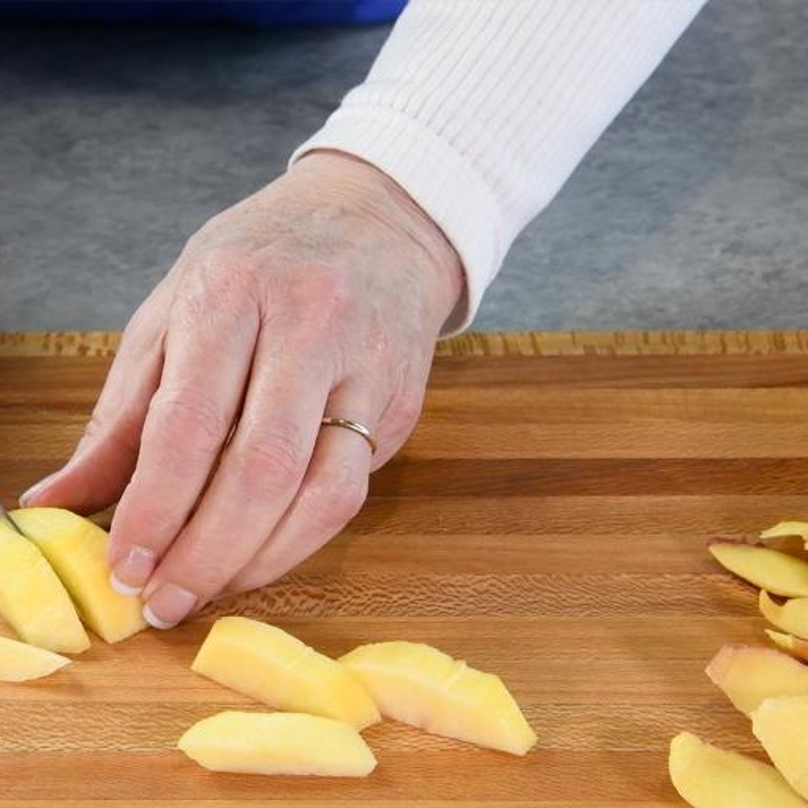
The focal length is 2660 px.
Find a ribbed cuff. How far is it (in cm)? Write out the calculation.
Pixel: (432, 190)
Endpoints: (348, 106), (500, 268)
Span in the image = sqrt((500 - 348)^2 + (268 - 106)^2) = 222 px
Actual span ≈ 8.3 cm
Depth = focal length * actual span / span in the image = 2660 * 8.3 / 222 = 99.5 cm
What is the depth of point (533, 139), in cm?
102.4
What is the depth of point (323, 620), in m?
0.921
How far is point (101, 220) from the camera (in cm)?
120.7
